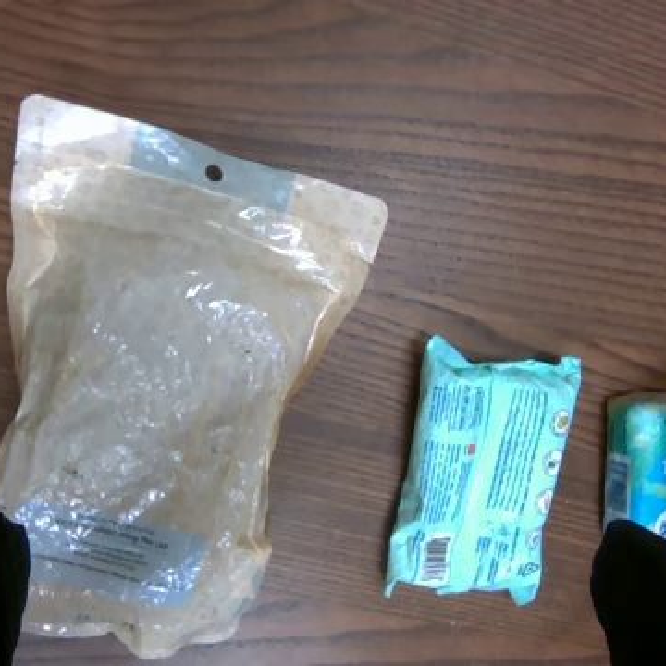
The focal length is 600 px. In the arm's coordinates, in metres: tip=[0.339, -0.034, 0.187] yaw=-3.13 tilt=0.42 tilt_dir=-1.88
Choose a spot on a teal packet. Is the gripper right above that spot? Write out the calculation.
Teal packet: pixel (496, 406)
Where the gripper would land: (246, 392)
Gap right in the image ≈ 0.114 m
Gap up in the image ≈ -0.008 m
Image right, in the arm's axes = (cos(yaw), sin(yaw)) = (cos(-3.13), sin(-3.13)) = (-1.000, -0.012)
Image up, in the arm's axes = (-sin(yaw), cos(yaw)) = (0.012, -1.000)
Move = gap right · image right + gap up · image up = 0.114 · (-1.000, -0.012) + (-0.008) · (0.012, -1.000) = (-0.114, 0.007) m
Target = tip + move = (0.339, -0.034) + (-0.114, 0.007) = (0.225, -0.027) m
Distance to move = √((-0.114)² + 0.007²) = 0.114 m
Lined up (within 0.02 m)? 0.114 ≥ 0.02, so no
